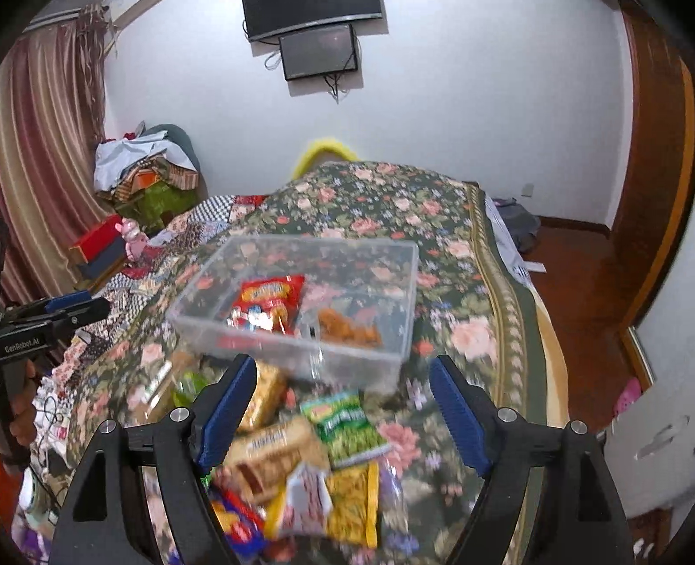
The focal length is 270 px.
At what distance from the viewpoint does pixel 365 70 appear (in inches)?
44.81

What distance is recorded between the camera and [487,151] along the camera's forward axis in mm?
1332

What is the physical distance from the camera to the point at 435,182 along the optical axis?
0.675 m

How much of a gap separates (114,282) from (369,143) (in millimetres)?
1438

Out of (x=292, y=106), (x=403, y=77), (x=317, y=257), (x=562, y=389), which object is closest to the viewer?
(x=562, y=389)

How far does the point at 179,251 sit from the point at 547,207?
2.132m

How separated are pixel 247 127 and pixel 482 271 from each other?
5.193ft

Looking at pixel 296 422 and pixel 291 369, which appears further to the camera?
pixel 291 369

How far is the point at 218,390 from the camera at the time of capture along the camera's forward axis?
8.0cm

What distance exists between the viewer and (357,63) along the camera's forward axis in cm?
106.8

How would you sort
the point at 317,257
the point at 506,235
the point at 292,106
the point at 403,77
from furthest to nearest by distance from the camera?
1. the point at 292,106
2. the point at 403,77
3. the point at 506,235
4. the point at 317,257

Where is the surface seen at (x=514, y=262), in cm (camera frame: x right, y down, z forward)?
(37.0, -4.6, 52.5)

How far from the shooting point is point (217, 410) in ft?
0.232

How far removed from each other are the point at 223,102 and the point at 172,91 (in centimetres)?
43.8

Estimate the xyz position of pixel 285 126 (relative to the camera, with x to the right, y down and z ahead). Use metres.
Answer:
(-0.356, -0.911, 1.390)

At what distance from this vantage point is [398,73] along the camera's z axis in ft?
3.692

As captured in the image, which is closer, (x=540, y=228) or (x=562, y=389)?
(x=562, y=389)

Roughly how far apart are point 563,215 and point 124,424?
2.304 m

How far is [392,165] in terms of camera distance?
761mm

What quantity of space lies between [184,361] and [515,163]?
181.6 centimetres

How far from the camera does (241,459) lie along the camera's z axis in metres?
0.157

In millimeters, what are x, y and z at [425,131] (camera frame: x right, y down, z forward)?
(437, -847, 1331)

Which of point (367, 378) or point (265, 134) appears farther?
point (265, 134)
